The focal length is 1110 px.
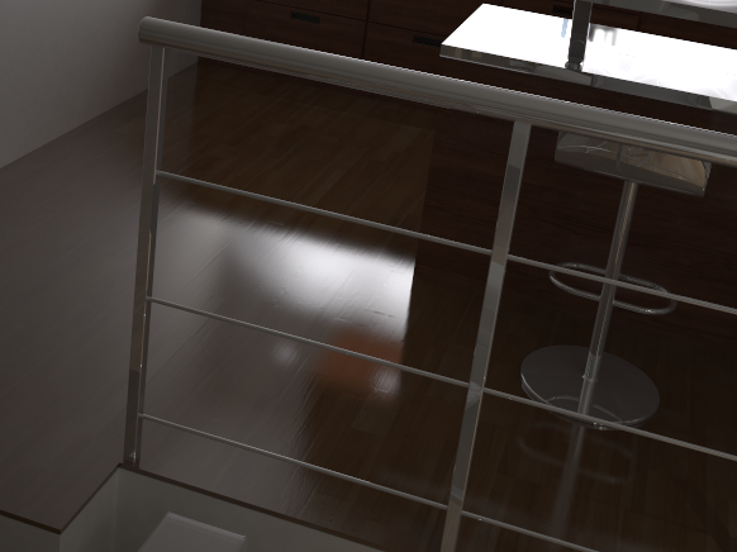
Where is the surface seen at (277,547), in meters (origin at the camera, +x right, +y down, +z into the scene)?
(-0.20, 0.60, 2.61)

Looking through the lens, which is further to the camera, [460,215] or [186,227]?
[186,227]

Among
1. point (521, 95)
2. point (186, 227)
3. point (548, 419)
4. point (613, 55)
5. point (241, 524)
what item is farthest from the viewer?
point (186, 227)

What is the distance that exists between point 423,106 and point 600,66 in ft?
6.56

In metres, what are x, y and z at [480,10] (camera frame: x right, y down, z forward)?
(0.39, -0.92, 3.80)

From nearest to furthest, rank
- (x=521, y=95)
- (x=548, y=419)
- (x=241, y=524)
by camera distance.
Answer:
(x=521, y=95)
(x=241, y=524)
(x=548, y=419)

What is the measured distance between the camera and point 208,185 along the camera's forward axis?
2320 mm

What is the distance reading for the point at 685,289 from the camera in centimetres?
344

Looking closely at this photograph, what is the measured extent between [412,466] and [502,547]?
0.32 m

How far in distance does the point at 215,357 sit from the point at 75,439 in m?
0.51

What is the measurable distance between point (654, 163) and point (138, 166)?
7.17 feet

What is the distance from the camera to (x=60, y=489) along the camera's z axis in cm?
254

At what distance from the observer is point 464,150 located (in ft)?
11.3

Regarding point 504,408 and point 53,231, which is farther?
point 53,231

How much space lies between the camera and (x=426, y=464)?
9.18 feet

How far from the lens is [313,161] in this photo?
4475mm

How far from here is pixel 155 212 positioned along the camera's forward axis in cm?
239

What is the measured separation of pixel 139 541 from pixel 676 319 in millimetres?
1734

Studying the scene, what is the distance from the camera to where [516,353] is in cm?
332

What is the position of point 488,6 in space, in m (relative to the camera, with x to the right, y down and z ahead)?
(0.43, -0.95, 3.87)

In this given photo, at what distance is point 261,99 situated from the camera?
201 inches

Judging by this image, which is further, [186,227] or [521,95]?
[186,227]

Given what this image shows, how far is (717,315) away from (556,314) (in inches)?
19.0
